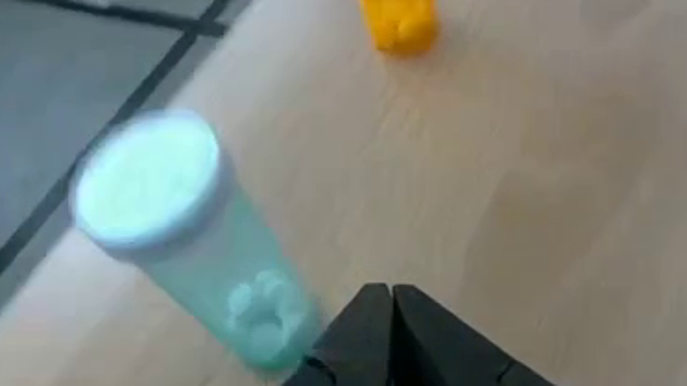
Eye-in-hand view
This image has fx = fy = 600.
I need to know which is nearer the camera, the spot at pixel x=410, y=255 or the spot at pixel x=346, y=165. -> The spot at pixel x=410, y=255.
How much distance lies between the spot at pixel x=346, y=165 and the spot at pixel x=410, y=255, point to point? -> About 36 millimetres.
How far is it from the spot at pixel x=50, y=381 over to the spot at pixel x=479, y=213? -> About 117 millimetres.
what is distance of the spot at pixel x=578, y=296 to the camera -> About 129 millimetres.
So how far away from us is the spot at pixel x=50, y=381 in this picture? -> About 152 millimetres.
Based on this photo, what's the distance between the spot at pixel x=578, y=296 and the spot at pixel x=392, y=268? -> About 43 millimetres.
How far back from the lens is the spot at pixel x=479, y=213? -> About 148 millimetres.
